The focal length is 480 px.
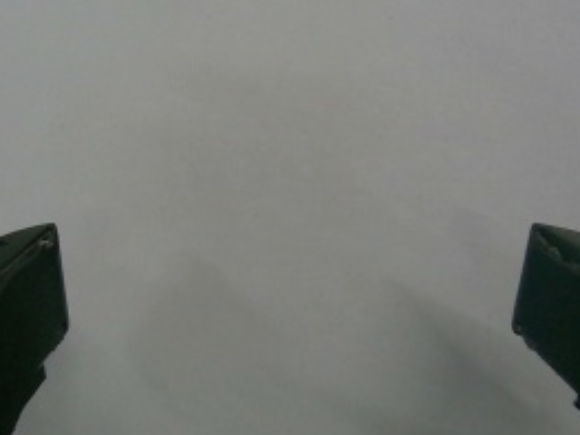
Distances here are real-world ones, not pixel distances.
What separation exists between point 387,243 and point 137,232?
66mm

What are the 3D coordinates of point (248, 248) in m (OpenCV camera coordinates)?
(-0.011, 0.008, 0.126)

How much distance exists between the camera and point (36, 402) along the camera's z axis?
0.106 metres

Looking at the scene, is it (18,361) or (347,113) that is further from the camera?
(347,113)

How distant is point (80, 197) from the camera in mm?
131

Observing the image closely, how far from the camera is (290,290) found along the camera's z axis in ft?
0.399

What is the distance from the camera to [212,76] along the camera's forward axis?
6.04 inches

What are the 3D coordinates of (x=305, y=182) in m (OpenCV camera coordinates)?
(0.004, -0.010, 0.136)

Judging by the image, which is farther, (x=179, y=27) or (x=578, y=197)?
(x=179, y=27)

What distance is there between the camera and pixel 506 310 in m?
0.123

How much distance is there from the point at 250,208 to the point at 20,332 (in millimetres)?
72

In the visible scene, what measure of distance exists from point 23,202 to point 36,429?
0.061m

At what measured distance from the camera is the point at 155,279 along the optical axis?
12.1 cm

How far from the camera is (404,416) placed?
0.110m

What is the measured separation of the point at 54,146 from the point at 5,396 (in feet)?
0.298

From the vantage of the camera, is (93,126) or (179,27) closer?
(93,126)

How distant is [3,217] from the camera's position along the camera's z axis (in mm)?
126

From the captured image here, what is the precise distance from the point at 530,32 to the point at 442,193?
0.248ft

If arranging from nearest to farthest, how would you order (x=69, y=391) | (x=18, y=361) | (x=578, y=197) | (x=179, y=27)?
(x=18, y=361) → (x=69, y=391) → (x=578, y=197) → (x=179, y=27)

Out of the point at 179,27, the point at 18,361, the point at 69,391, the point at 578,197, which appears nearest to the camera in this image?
the point at 18,361

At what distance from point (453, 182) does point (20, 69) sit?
0.464 feet

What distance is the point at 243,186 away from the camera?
0.135 m

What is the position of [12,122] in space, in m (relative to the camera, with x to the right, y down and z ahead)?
(-0.086, -0.030, 0.142)
